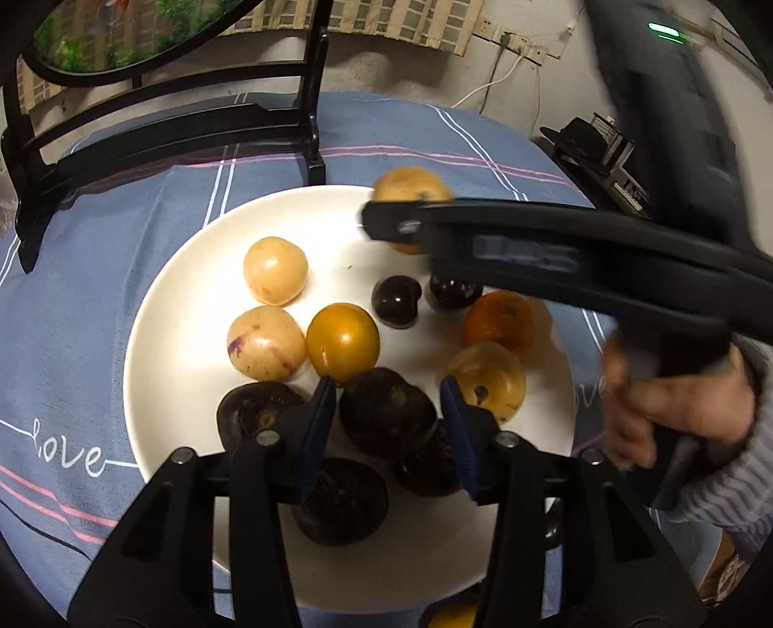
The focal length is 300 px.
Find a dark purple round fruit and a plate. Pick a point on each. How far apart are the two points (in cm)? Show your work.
Dark purple round fruit: pixel (395, 295), depth ≈ 17.0 cm
Plate: pixel (428, 552), depth ≈ 10.6 cm
Gap across the image ≈ 12.7 cm
Depth gap = 17.0 − 10.6 = 6.4 cm
Total distance = √(gap across the image² + depth gap²) = √(12.7² + 6.4²) = 14.2 cm
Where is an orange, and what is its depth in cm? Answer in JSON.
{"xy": [500, 317], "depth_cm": 16.0}
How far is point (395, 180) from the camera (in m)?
0.14
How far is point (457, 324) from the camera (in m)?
0.19
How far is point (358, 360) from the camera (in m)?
0.13
